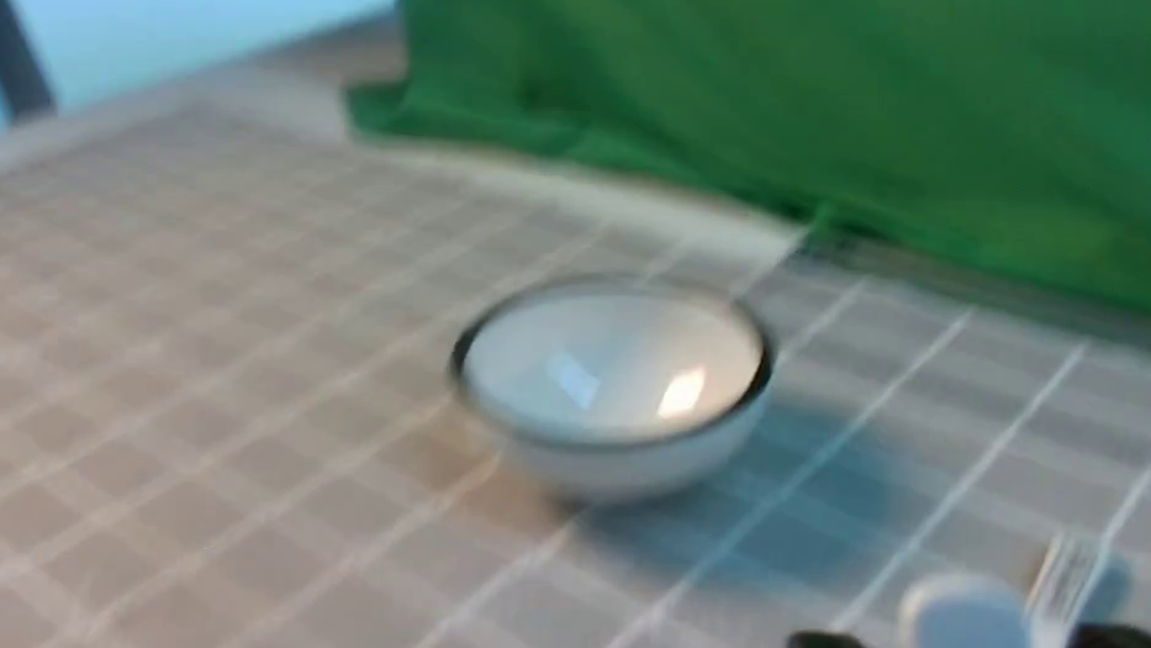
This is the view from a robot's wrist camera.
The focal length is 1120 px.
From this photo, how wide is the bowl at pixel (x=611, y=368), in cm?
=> approximately 10.3 cm
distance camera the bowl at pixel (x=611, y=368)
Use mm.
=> approximately 418 mm
